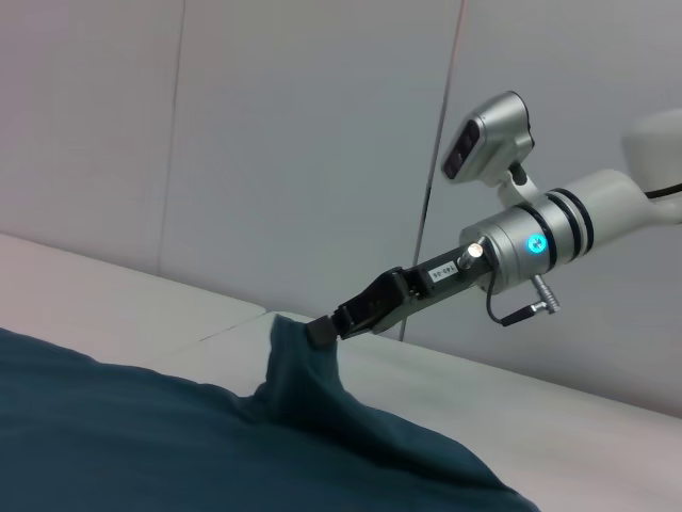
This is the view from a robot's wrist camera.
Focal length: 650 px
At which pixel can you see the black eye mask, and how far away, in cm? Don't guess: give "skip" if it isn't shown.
skip
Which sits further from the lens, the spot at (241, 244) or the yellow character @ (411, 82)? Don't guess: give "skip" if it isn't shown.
skip
Give a pixel on the shirt, and its distance along the optical axis in cm. Don't guess: give "skip" if it isn't shown.
(129, 428), 51.8 centimetres
